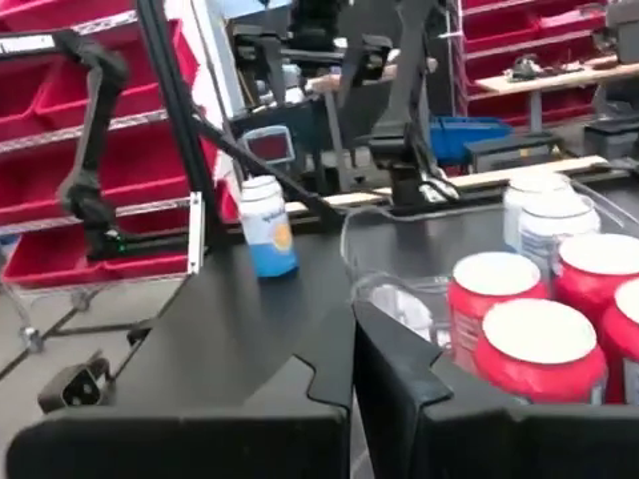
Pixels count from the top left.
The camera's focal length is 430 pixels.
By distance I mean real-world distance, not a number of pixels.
Question: How far is the spot at pixel (159, 427) located from the spot at pixel (322, 206)? Tell me briefly.
Answer: Just about 74.6 centimetres.

Question: Less than 10 centimetres between the lens and the spot at pixel (546, 326)?
Answer: no

Question: what depth is the spot at pixel (56, 442) at
Tell me briefly.
Answer: About 3.4 centimetres from the camera.

Question: What's the distance between the spot at pixel (546, 135) and the spot at pixel (443, 105)? Tell me briefly.
Answer: ~115.9 centimetres

Question: Please report the distance between the lens and the spot at pixel (443, 105). Tell me briefly.
Answer: It's 340.6 centimetres away.

Question: Distance, the spot at pixel (546, 326) to the spot at pixel (587, 119)? Tell me briefly.
Answer: It's about 353.0 centimetres.

Question: Compute the depth of the spot at pixel (322, 206) in camera coordinates. Tell me briefly.
Answer: Somewhere near 77.7 centimetres.

